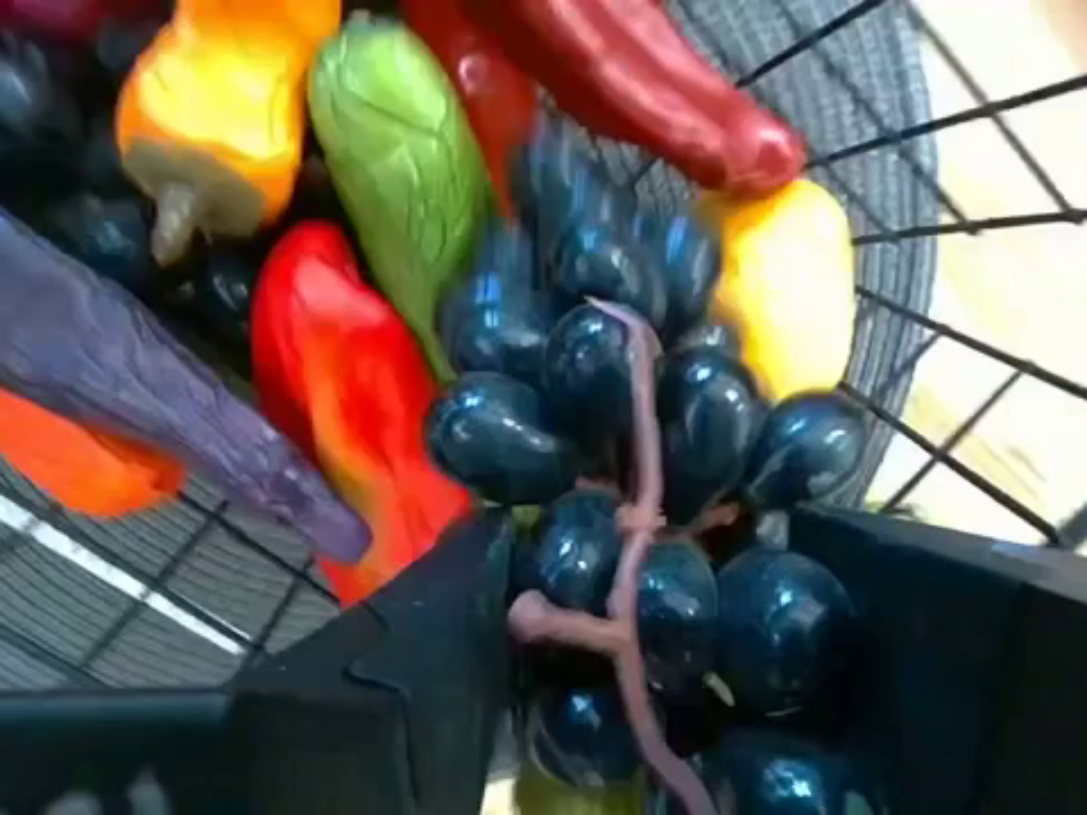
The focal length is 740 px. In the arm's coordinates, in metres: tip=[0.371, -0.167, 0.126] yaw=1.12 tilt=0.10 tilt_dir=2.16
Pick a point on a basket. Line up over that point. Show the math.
Basket: at (39, 598)
Where the gripper would land: (655, 534)
Error right in the image ≈ -0.184 m
Error up in the image ≈ -0.078 m
Image right, in the arm's axes = (cos(yaw), sin(yaw)) = (cos(1.12), sin(1.12)) = (0.436, 0.900)
Image up, in the arm's axes = (-sin(yaw), cos(yaw)) = (-0.900, 0.436)
Move = error right × image right + error up × image up = -0.184 × (0.436, 0.900) + (-0.078) × (-0.900, 0.436) = (-0.010, -0.200) m
Target = tip + move = (0.371, -0.167) + (-0.010, -0.200) = (0.361, -0.367) m
Distance to move = √((-0.010)² + (-0.200)²) = 0.200 m
Lined up before the move (within 0.02 m)? 0.200 ≥ 0.02, so no
